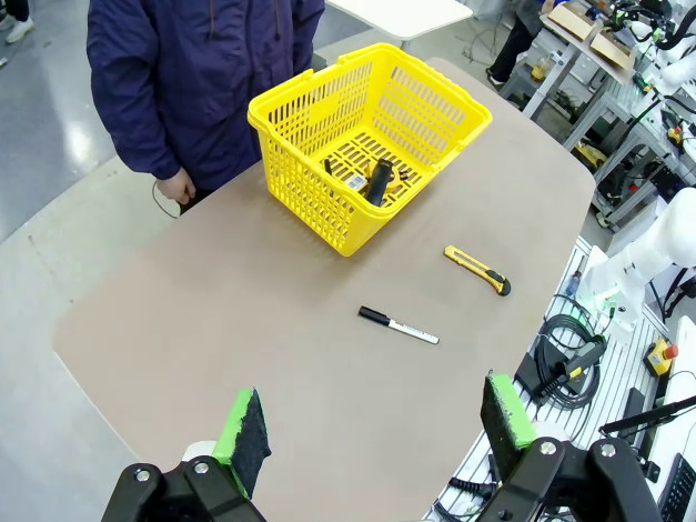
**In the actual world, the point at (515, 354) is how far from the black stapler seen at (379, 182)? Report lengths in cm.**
38.3 cm

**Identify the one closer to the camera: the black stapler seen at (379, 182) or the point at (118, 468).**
The black stapler seen at (379, 182)

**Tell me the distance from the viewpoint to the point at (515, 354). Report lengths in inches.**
25.7 in

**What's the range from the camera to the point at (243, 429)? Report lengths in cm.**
11.4 cm

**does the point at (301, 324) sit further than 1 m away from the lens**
No

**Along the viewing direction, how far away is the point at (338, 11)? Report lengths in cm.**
264.8 cm

